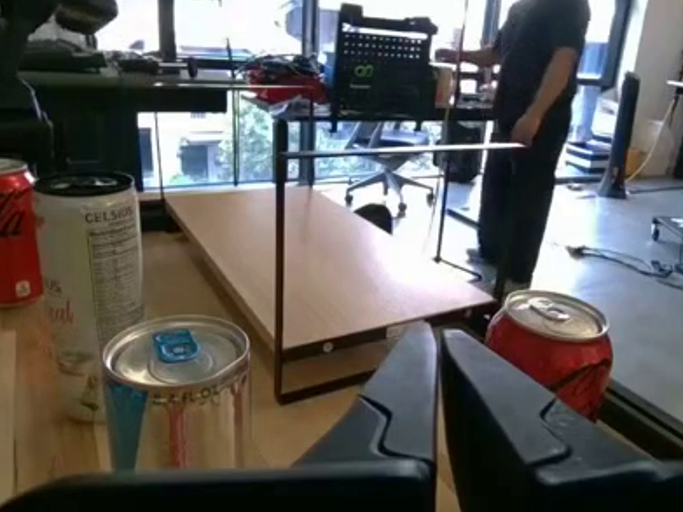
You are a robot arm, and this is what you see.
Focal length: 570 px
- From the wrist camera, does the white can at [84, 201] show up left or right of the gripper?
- left
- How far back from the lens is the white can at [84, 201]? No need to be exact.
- 31 cm
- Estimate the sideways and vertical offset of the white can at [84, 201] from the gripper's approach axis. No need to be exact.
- 18 cm to the left / 3 cm down
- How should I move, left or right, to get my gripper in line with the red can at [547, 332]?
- right
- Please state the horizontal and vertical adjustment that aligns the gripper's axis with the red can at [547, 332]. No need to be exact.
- 6 cm to the right / 7 cm down
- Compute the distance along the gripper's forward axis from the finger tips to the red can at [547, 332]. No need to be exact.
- 14 cm
